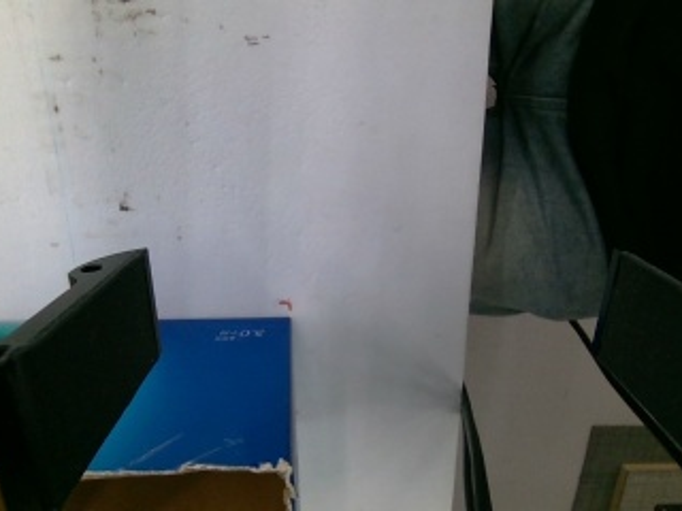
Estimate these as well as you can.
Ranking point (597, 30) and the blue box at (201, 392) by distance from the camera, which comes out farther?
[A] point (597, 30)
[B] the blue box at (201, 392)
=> A
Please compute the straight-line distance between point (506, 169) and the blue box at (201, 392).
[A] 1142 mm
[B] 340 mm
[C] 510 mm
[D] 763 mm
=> B
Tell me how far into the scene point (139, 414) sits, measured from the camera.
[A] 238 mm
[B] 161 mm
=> A
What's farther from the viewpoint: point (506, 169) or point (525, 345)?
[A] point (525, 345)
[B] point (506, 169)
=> A
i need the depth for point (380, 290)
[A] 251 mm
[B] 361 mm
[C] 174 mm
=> B
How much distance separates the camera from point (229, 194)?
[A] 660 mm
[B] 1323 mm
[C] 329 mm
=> C
